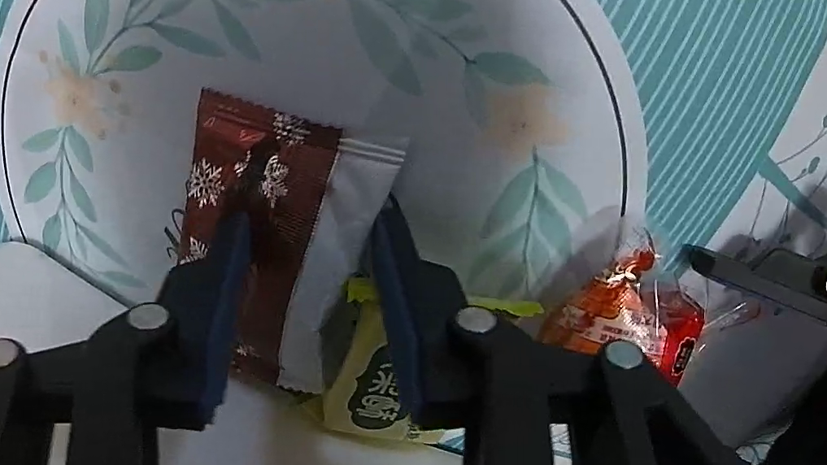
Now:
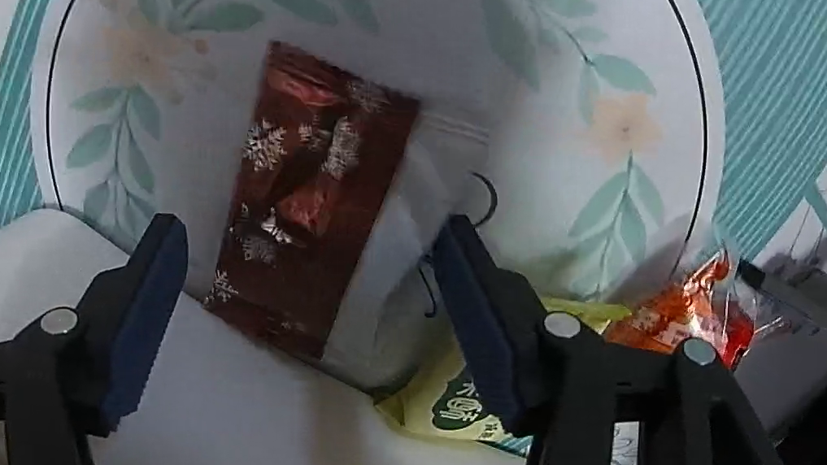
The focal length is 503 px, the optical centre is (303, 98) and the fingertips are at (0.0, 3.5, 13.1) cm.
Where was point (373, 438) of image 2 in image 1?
[318, 445]
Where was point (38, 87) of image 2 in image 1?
out of view
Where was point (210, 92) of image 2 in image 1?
[128, 126]
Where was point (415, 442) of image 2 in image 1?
[351, 444]
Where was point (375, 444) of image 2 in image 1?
[323, 452]
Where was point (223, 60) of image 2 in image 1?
[134, 97]
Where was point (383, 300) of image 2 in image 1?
[321, 317]
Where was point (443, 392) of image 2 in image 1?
[355, 389]
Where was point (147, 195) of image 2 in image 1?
[91, 224]
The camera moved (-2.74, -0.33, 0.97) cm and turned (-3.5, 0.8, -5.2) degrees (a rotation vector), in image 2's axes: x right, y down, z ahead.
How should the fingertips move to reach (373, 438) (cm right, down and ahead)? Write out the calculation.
In image 1: (318, 445)
Lens distortion: too large to triangulate
Estimated depth ≈ 12.3 cm
Right of the camera ≈ 2.1 cm
Down from the camera ≈ 10.1 cm
Offset = (right, down, depth) - fingertips = (2.1, 10.1, 12.3) - (0.0, 3.5, 13.1) = (2.1, 6.6, -0.8) cm
Would closing now pinch that exact spot? no
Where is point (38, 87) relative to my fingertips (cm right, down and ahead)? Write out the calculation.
In image 1: out of view, so can't triangulate
Estimated depth ≈ 13.4 cm
Right of the camera ≈ -7.8 cm
Down from the camera ≈ -0.3 cm
Offset = (right, down, depth) - fingertips = (-7.8, -0.3, 13.4) - (0.0, 3.5, 13.1) = (-7.8, -3.8, 0.3) cm
Would closing now pinch that exact spot? no
